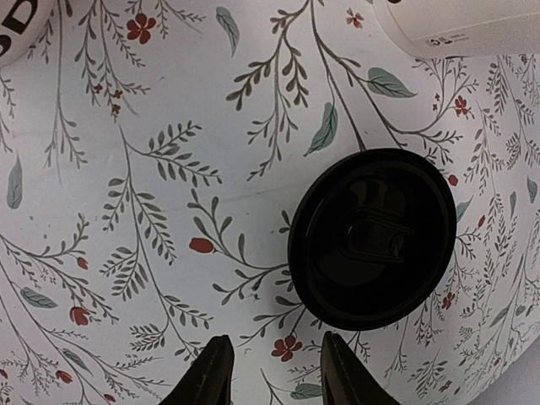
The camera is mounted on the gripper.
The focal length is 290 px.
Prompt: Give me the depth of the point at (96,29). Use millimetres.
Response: 96 millimeters

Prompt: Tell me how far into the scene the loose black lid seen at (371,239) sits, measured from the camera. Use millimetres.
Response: 141 millimeters

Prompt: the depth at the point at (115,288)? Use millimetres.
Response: 121 millimeters

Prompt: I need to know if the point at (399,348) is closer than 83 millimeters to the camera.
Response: no

